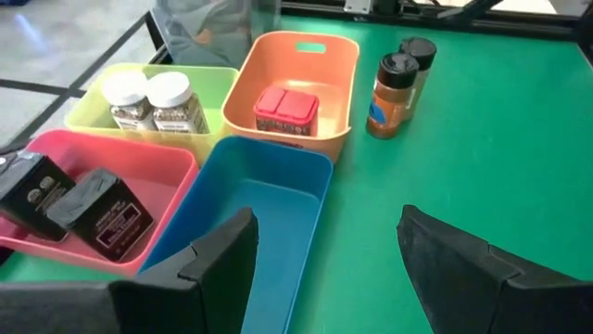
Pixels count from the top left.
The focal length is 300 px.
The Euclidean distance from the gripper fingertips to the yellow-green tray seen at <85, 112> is 39.3cm.
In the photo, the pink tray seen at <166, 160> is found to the left of the gripper.
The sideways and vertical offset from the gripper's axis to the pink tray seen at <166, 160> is 16.0cm to the left and 4.9cm down.
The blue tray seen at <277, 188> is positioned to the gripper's left.
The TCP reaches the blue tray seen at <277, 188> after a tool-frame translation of 3.8cm to the left, 9.2cm down and 24.2cm forward.
